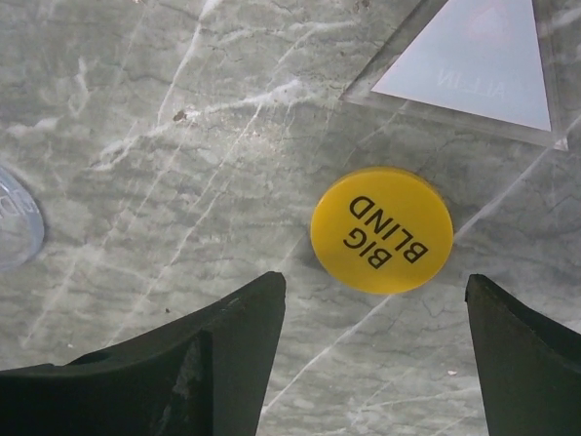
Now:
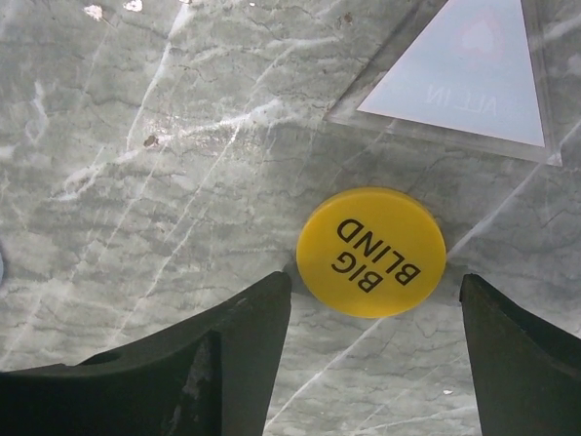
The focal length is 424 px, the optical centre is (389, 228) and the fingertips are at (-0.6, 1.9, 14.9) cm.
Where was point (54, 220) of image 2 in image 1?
[90, 189]
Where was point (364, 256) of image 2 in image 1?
[375, 233]
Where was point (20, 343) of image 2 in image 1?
[56, 304]
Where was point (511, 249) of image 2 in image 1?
[517, 232]
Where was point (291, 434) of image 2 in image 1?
[301, 406]
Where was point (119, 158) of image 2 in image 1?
[150, 132]
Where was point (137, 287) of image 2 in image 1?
[163, 255]
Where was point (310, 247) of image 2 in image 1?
[324, 222]
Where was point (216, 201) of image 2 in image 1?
[238, 175]
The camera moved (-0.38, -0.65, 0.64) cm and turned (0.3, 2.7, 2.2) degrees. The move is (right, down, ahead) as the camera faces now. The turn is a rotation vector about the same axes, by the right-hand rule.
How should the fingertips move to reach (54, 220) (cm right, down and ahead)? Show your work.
In image 1: (90, 189)
Lens distortion: small
Corrected for the turn = (90, 189) rotated by (-0.3, -2.7, -2.2) degrees = (58, 202)
Parallax in y = 202 − 220 = -18 px
Pixels from centre = 202 − 228 = -26 px
Depth = (focal length × move down − pixels from centre × move ahead) ÷ parallax = (424 × (-0.65) − (-26) × 0.64) ÷ (-18) = (-275.6 − (-16.64)) ÷ (-18) = -258.96 ÷ (-18) = 14.4 cm
Right of the camera ≈ -11.6 cm
Down from the camera ≈ -0.3 cm
Offset = (right, down, depth) − fingertips = (-11.6, -0.3, 14.4) − (-0.6, 1.9, 14.9) = (-11.0, -2.2, -0.5) cm
Would the fingertips close on that exact spot? no
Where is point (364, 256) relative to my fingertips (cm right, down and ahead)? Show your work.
In image 1: (375, 233)
Lens distortion: small
Corrected for the turn = (375, 233) rotated by (-0.3, -2.7, -2.2) degrees = (355, 236)
Parallax in y = 236 − 256 = -20 px
Pixels from centre = 236 − 228 = 8 px
Depth = (focal length × move down − pixels from centre × move ahead) ÷ parallax = (424 × (-0.65) − 8 × 0.64) ÷ (-20) = (-275.6 − 5.12) ÷ (-20) = -280.72 ÷ (-20) = 14.0 cm
Right of the camera = (x − centre x) × depth ÷ focal length = (364 − 389) × 14.0 ÷ 424 = -0.8 cm
Down from the camera = (y − centre y) × depth ÷ focal length = (256 − 228) × 14.0 ÷ 424 = 0.9 cm
Offset = (right, down, depth) − fingertips = (-0.8, 0.9, 14.0) − (-0.6, 1.9, 14.9) = (-0.2, -1.0, -0.9) cm
Would the fingertips close on that exact spot? maybe
